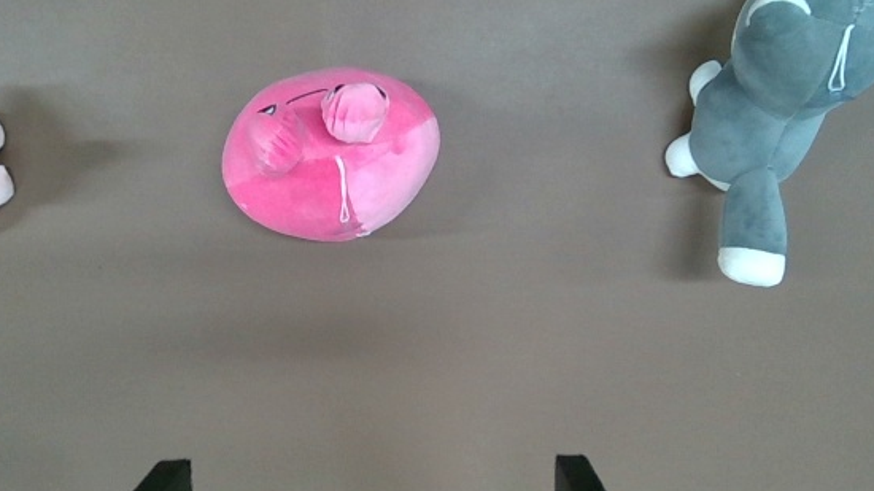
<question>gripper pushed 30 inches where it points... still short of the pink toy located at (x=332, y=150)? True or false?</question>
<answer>false</answer>
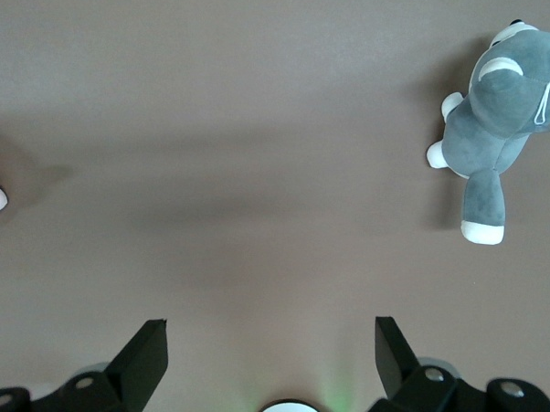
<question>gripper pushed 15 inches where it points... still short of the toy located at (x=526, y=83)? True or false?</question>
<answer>false</answer>
